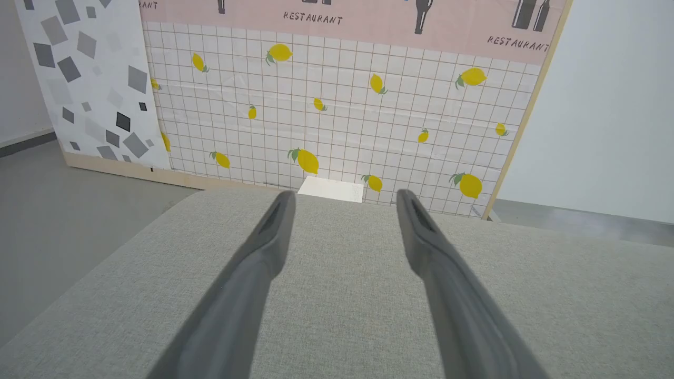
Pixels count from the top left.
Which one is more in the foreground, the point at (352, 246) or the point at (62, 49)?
The point at (352, 246)
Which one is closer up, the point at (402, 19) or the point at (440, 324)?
The point at (440, 324)
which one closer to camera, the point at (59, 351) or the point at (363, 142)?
The point at (59, 351)
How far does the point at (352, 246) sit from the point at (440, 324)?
0.28 meters
